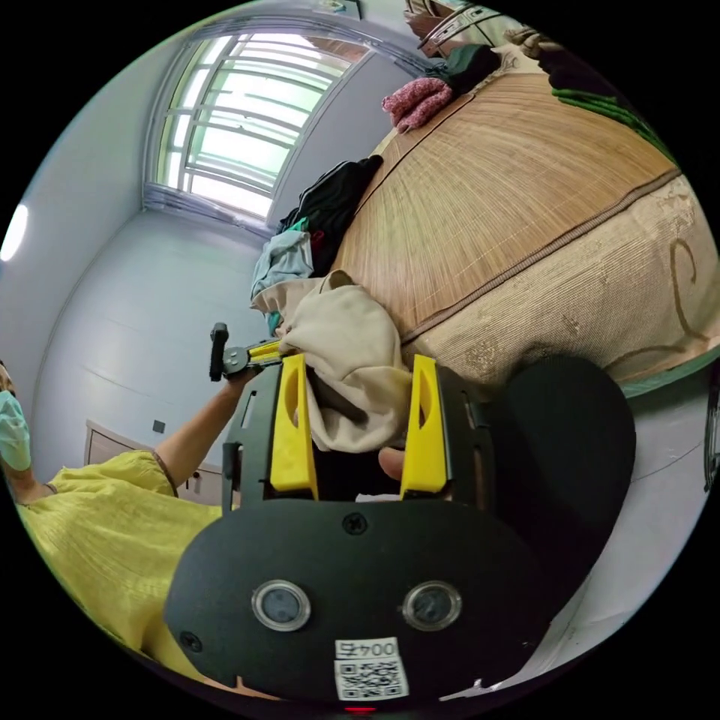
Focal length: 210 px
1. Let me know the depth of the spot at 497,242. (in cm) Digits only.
19.1
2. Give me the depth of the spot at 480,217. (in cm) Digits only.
21.9
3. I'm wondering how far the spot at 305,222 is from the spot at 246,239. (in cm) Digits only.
245.5
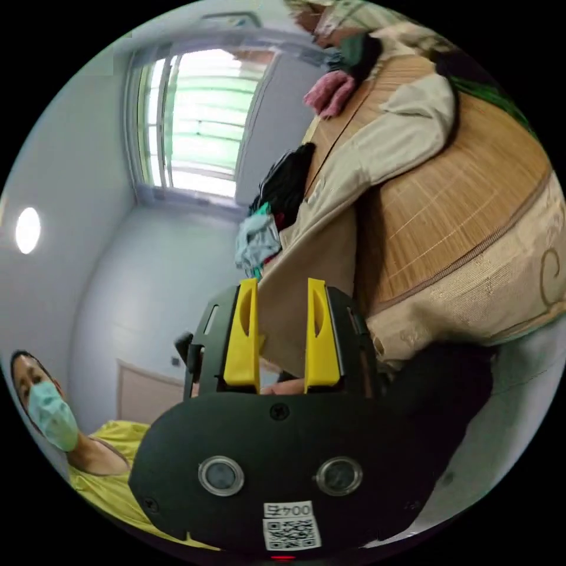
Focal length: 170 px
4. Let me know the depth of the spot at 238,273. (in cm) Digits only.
270.5
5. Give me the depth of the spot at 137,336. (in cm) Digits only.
180.6
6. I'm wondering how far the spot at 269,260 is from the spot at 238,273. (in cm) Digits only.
174.9
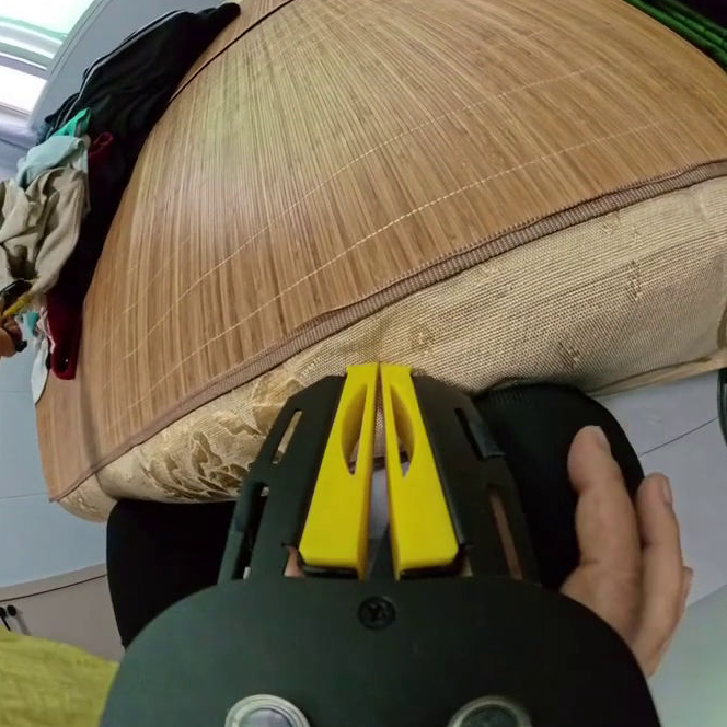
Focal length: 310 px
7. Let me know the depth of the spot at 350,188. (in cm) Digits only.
21.9
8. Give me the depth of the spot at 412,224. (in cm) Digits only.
19.2
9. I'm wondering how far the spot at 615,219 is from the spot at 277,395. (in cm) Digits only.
26.0
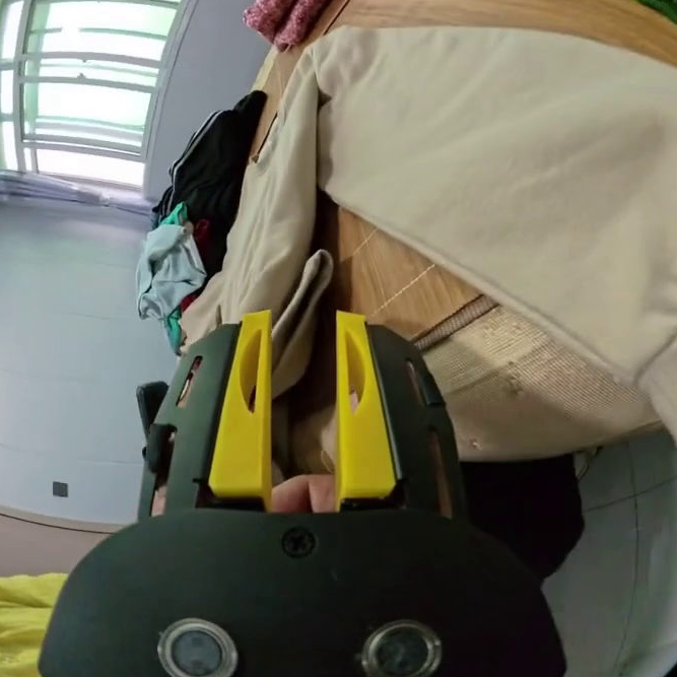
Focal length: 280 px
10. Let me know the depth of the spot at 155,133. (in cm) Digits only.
178.4
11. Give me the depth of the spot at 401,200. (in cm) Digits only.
23.4
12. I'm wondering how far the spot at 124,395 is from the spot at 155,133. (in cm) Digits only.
236.5
